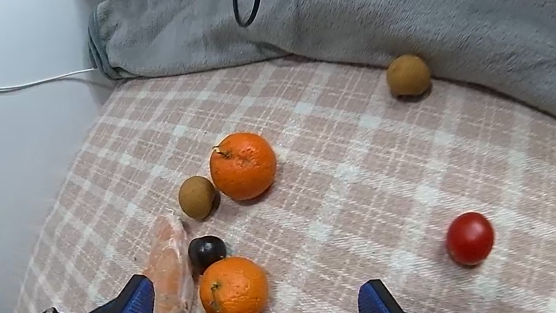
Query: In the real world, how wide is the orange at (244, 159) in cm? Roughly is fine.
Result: Approximately 4 cm
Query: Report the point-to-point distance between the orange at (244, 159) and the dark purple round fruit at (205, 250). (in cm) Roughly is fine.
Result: Approximately 6 cm
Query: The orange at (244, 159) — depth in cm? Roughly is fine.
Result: Approximately 17 cm
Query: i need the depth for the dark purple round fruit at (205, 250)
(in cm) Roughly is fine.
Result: Approximately 17 cm
